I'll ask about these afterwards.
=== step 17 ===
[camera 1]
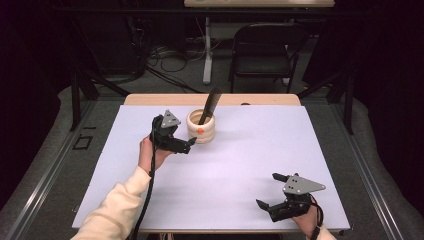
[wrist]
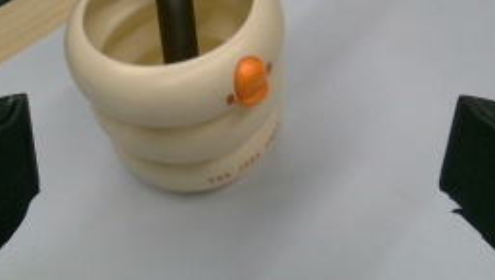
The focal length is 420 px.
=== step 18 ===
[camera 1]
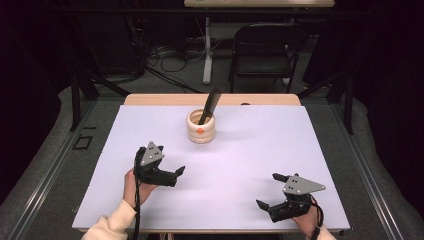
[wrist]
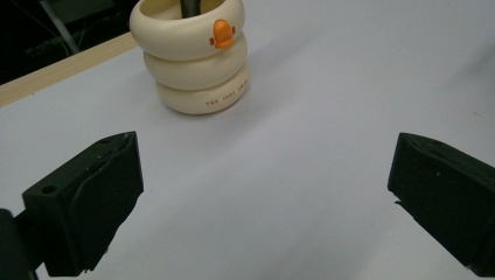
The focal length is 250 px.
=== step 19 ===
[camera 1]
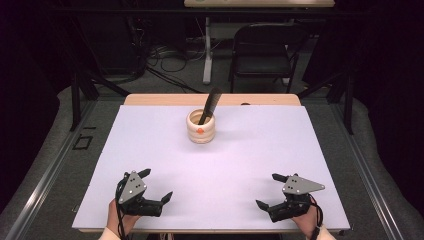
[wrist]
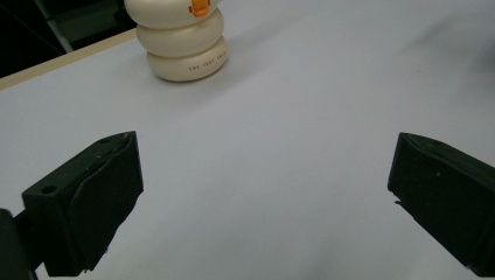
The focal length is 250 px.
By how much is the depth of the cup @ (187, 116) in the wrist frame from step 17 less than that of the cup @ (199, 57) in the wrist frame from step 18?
0.041 m
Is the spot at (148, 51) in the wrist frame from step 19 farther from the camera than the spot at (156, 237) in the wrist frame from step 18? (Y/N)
Y
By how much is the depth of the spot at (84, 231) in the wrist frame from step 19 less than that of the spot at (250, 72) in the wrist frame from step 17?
0.102 m
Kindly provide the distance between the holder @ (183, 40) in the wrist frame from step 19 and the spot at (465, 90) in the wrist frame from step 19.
0.295 m
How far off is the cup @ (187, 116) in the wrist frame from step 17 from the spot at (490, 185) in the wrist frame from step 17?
0.114 m
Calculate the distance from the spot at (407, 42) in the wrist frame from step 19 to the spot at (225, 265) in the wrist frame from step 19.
0.350 m
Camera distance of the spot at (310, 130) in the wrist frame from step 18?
0.241 m
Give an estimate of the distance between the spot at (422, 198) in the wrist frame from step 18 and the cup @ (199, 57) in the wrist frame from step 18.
0.187 m
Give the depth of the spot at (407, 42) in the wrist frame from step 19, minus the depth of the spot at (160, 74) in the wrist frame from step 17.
0.169 m
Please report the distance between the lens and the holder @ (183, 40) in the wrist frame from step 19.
0.267 m
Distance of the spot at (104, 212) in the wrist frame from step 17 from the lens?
0.231 m
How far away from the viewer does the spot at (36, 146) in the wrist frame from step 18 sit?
0.251 m
